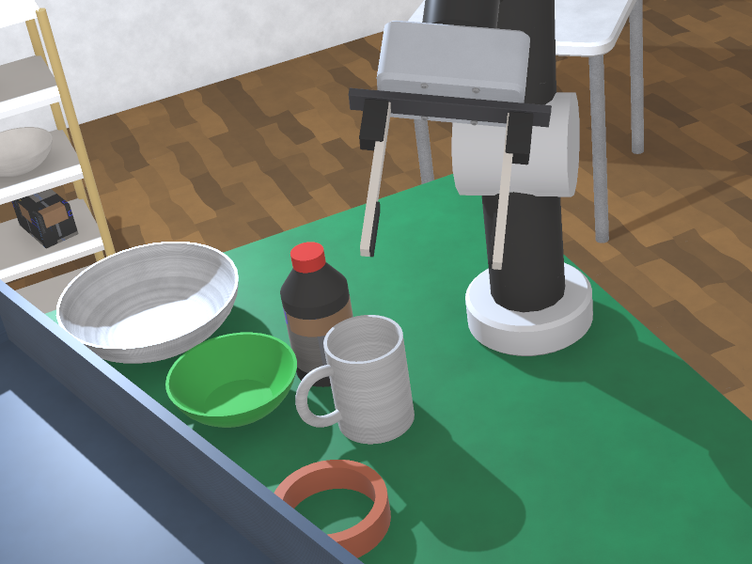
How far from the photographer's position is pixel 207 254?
134.6 cm

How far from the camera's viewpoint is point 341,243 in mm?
1407

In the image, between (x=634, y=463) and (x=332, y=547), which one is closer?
(x=332, y=547)

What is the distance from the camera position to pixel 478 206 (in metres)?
1.435

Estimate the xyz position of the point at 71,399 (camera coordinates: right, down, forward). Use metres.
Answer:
(-0.287, 0.111, 1.237)

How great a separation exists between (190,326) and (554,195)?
402 mm

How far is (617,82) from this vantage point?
335.8 centimetres

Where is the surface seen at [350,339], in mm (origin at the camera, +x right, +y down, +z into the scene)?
(-23, 51, 1150)

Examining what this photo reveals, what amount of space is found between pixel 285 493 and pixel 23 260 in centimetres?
145.8

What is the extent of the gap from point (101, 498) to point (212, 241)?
1878 mm

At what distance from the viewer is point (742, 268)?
263.0 cm

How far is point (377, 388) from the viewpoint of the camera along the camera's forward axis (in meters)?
1.103

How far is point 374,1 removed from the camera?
12.291 feet

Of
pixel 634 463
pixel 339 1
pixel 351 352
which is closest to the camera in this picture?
pixel 634 463

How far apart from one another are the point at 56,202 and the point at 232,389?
1.305 m

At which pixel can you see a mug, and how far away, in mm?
(364, 385), 1100 mm

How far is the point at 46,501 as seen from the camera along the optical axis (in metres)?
1.125

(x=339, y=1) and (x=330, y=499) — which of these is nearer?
(x=330, y=499)
